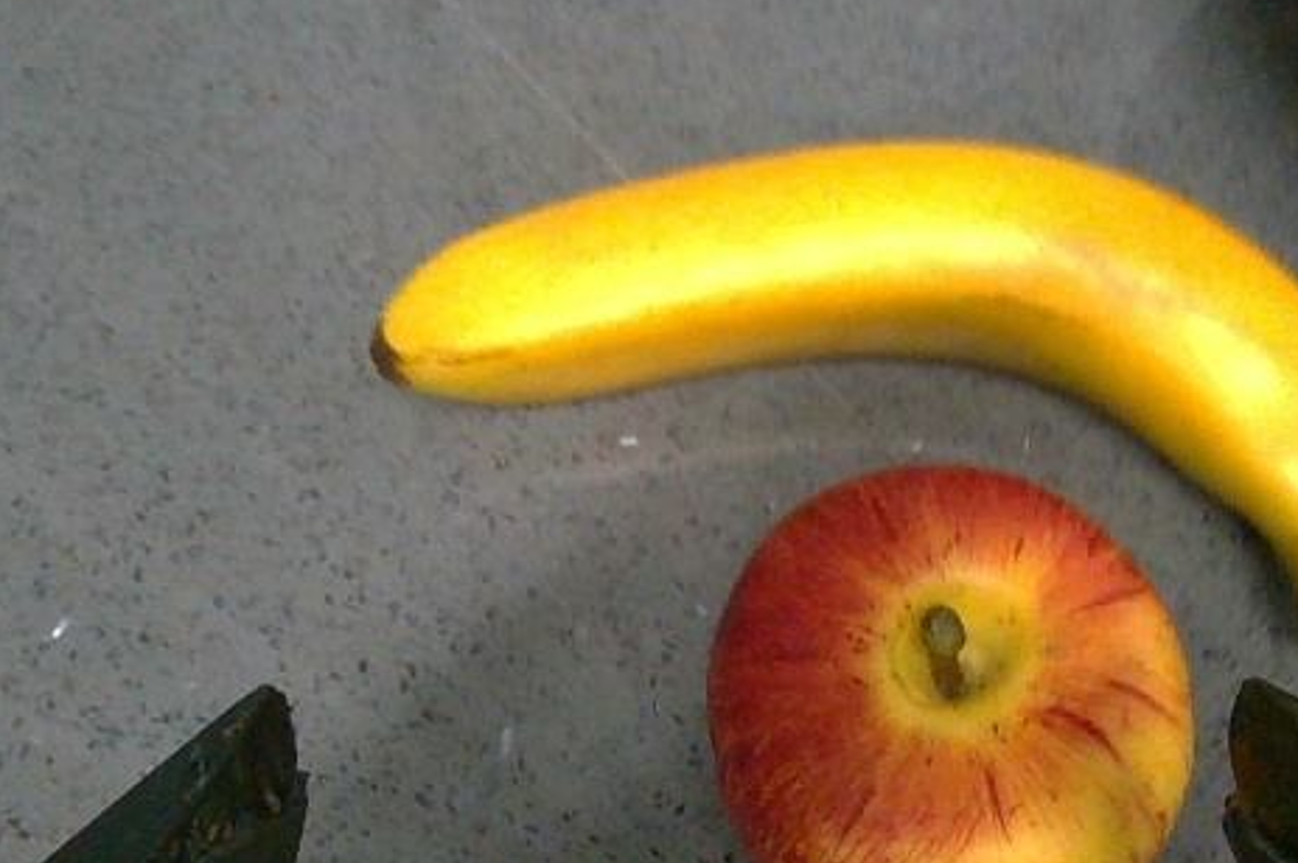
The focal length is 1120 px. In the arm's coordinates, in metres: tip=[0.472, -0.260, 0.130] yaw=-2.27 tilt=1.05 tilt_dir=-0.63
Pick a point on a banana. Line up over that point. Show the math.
Banana: at (1035, 264)
Where the gripper would land: (742, 824)
Offset right in the image ≈ 0.056 m
Offset up in the image ≈ 0.099 m
Image right, in the arm's axes = (cos(yaw), sin(yaw)) = (cos(-2.27), sin(-2.27)) = (-0.644, -0.765)
Image up, in the arm's axes = (-sin(yaw), cos(yaw)) = (0.765, -0.644)
Move = offset right × image right + offset up × image up = 0.056 × (-0.644, -0.765) + 0.099 × (0.765, -0.644) = (0.040, -0.107) m
New position = tip + move = (0.472, -0.260) + (0.040, -0.107) = (0.512, -0.367) m
Length of the move = √(0.040² + (-0.107)²) = 0.114 m
Lined up before moving (within 0.02 m)? 0.114 ≥ 0.02, so no
